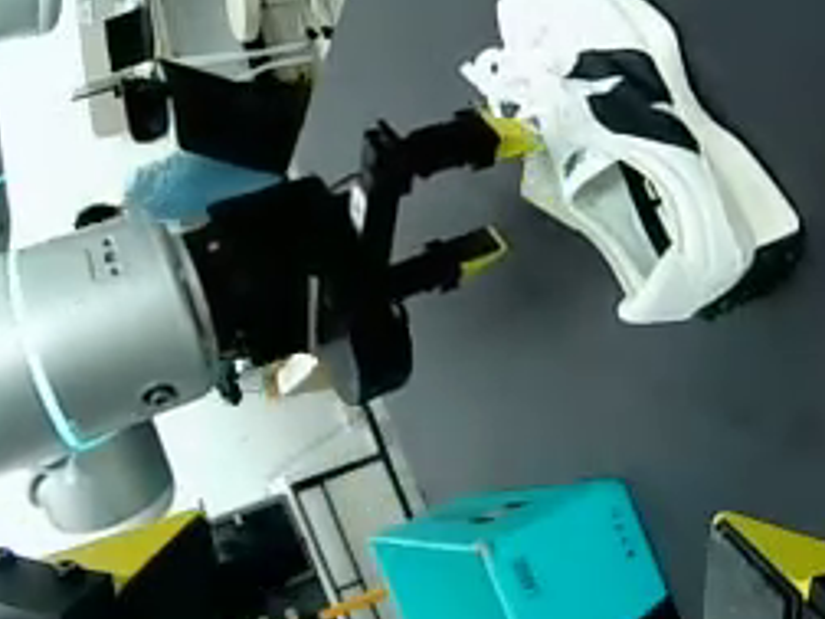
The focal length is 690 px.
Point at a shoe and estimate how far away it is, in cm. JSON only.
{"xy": [682, 214], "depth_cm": 37.3}
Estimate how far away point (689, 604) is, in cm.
56.1
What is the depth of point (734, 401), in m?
0.47
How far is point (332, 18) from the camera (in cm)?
293.7
